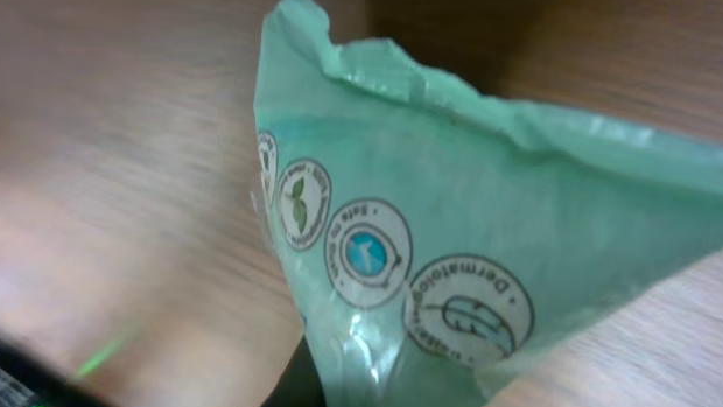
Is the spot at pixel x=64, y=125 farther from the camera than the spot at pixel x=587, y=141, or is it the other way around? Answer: The spot at pixel x=64, y=125 lies farther out.
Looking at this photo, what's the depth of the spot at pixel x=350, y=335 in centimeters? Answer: The depth is 6.1 centimeters.
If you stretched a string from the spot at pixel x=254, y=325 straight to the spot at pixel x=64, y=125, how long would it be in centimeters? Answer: Just about 12.3 centimeters.
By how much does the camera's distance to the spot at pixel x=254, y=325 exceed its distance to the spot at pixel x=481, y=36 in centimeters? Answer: Estimated 9.8 centimeters.
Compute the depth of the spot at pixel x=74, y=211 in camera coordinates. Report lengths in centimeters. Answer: About 20.2 centimeters from the camera.
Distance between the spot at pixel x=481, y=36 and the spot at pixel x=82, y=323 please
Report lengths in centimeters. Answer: My estimate is 34.7 centimeters.
